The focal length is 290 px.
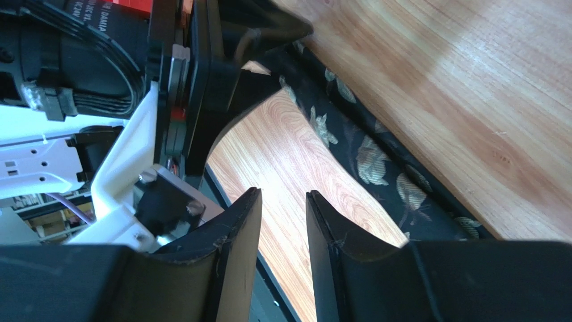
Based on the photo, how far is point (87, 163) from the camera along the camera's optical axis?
0.380 meters

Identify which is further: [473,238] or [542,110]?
[473,238]

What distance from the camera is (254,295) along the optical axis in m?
0.385

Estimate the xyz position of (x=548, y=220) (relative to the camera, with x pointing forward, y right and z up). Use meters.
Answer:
(0.129, 0.120, -0.027)

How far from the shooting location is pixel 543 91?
120 millimetres

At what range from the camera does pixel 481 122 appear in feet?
0.457

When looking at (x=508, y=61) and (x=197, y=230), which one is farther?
(x=508, y=61)

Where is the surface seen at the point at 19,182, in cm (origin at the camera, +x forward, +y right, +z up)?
(32.7, -30.2, -2.6)

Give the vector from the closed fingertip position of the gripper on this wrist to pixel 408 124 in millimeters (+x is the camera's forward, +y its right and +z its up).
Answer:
(20, 75, 38)

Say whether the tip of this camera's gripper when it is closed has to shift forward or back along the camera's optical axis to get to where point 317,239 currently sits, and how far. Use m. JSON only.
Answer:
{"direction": "back", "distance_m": 0.061}

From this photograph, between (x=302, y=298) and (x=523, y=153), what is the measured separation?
0.245 meters

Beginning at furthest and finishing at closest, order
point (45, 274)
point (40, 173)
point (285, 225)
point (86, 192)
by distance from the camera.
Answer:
point (86, 192), point (40, 173), point (285, 225), point (45, 274)

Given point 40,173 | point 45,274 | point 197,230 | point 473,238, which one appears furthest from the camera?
point 40,173

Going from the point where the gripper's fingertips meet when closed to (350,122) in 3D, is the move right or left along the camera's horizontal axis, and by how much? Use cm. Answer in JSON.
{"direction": "right", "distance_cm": 4.8}

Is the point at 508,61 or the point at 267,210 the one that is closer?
the point at 508,61

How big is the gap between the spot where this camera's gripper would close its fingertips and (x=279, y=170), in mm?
131

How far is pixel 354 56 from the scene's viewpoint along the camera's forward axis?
0.186 meters

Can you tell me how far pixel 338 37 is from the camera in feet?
0.630

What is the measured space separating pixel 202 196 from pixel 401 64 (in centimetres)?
13.1

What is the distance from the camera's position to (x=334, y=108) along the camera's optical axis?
0.676 ft

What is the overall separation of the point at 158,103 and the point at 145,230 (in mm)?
56

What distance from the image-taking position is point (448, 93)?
14.8cm

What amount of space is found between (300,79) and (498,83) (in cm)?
12.5

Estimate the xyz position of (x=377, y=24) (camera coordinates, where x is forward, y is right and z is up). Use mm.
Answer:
(169, 56, 80)

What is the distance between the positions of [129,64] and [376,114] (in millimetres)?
141

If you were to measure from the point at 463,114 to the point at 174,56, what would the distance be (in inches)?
5.47

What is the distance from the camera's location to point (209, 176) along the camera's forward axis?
41.7 cm
